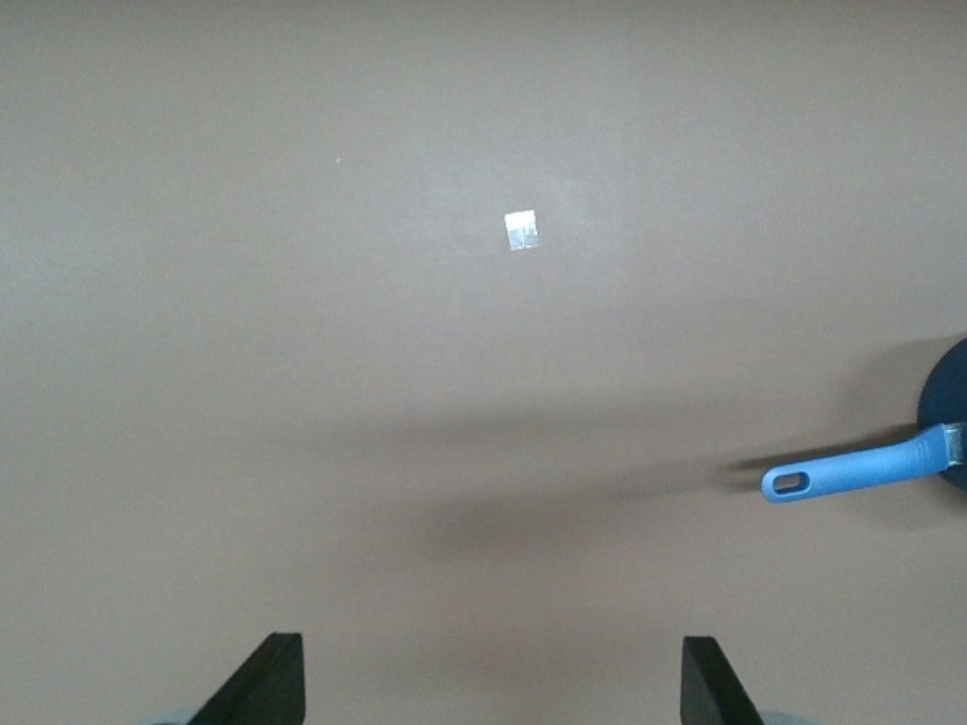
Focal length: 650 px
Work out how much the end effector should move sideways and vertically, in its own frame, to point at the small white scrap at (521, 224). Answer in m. left by 0.002m, up by 0.181m
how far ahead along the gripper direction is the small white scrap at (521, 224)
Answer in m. 0.395m
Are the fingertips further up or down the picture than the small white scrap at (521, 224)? down
